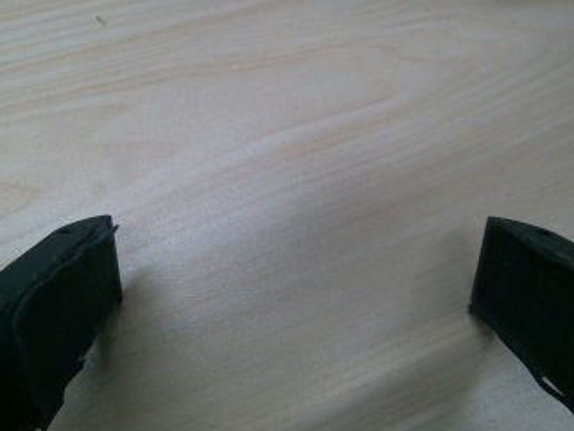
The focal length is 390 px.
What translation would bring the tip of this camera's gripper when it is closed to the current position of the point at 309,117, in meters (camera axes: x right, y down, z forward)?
(0.004, -0.039, 0.012)

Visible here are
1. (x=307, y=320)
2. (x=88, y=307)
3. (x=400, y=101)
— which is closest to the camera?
(x=88, y=307)

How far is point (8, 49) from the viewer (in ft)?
0.443

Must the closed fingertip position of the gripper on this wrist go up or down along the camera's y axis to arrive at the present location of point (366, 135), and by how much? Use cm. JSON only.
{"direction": "up", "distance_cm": 3.3}

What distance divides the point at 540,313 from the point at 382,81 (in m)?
0.089

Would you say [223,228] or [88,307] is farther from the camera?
[223,228]

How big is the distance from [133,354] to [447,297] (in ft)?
0.264

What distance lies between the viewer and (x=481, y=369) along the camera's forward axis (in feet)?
0.316

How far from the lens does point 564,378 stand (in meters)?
0.071

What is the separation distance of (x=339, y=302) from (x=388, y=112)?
0.066 m

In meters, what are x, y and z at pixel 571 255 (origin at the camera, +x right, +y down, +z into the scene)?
(0.050, 0.007, 0.072)

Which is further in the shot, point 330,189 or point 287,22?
point 287,22

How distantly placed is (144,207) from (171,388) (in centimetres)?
4.9

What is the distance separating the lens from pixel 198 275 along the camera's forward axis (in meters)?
0.101

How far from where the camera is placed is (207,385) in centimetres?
9.0

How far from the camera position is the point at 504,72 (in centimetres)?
13.9

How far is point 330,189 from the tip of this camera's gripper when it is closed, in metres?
0.018

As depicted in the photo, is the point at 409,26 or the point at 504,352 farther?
the point at 409,26

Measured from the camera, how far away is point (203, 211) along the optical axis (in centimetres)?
11.0

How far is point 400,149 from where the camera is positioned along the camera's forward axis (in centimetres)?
12.3

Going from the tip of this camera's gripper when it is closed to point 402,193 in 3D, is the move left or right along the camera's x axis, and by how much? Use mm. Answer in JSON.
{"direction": "right", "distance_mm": 31}

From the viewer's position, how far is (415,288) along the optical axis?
104 mm

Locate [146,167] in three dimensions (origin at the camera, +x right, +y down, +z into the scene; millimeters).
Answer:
(-43, -14, 115)

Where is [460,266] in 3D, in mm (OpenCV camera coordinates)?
(46, 14, 107)

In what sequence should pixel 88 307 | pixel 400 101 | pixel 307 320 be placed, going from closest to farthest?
pixel 88 307, pixel 307 320, pixel 400 101

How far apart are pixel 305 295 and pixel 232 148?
1.98 inches

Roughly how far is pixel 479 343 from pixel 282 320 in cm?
4.9
